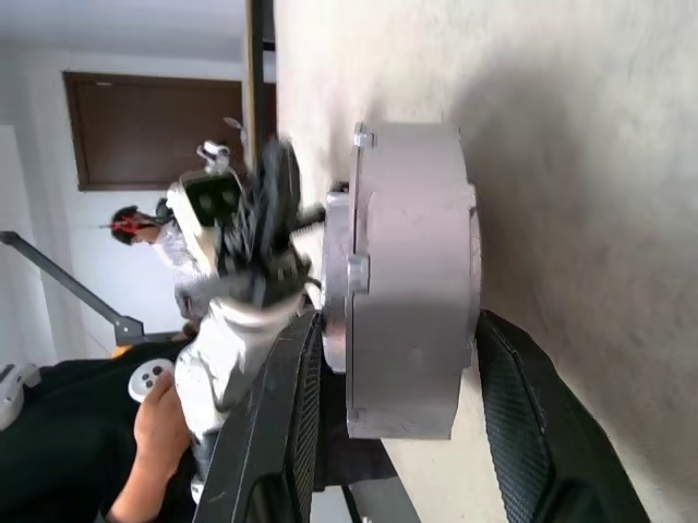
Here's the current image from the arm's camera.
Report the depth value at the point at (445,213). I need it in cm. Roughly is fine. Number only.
9
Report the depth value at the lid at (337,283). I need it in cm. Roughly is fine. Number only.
9
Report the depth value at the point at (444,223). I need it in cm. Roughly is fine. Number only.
8
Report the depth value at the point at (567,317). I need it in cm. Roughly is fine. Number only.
10
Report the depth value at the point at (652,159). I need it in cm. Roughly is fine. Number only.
8
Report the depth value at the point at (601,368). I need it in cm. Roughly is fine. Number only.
10
